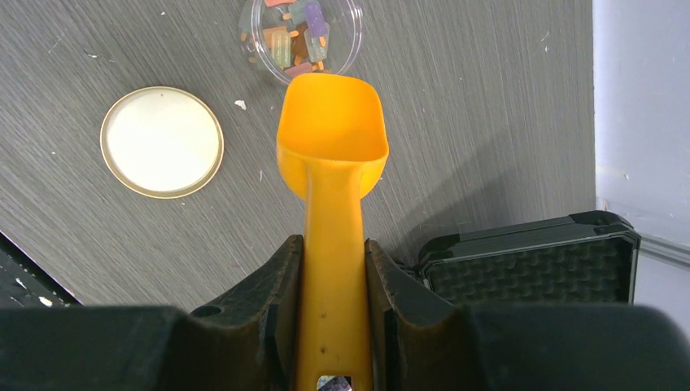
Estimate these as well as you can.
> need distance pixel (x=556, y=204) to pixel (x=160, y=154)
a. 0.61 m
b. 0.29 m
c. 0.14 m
a. 0.61 m
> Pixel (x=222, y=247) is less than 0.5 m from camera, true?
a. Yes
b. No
a. Yes
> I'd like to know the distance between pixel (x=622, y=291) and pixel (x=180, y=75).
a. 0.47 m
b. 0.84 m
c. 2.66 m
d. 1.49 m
a. 0.47 m
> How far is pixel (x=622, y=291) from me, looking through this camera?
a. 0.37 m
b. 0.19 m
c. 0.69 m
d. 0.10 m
a. 0.37 m
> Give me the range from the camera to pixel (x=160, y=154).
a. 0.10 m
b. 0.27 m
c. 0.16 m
b. 0.27 m
